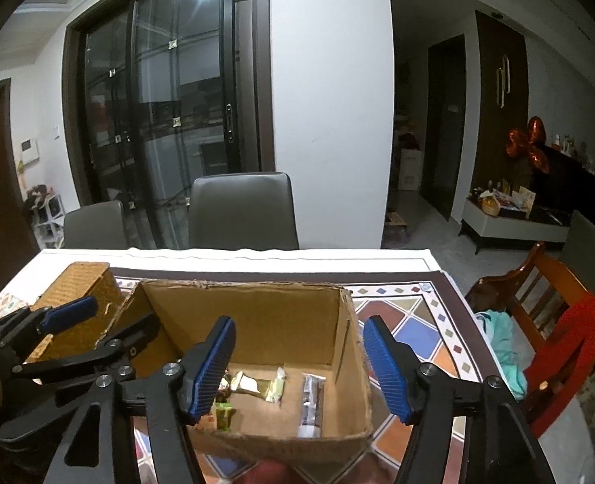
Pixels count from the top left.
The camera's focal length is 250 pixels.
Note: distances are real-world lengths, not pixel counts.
Prompt: I'm wondering how far the spot at (402, 109) is from the spot at (222, 308).
Response: About 393.2 centimetres

Prompt: camera to the spot at (402, 109) distance pls
Response: About 314.6 centimetres

Prompt: farther from camera: the spot at (201, 122) or the spot at (422, 302)?
Response: The spot at (201, 122)

Prompt: Quick sanity check: the spot at (258, 302) more than 13 centimetres out from the camera? Write 1 for yes and 0 for no.
Response: 1

Prompt: The spot at (258, 302) from the spot at (201, 122), distance?
Response: About 132.4 centimetres

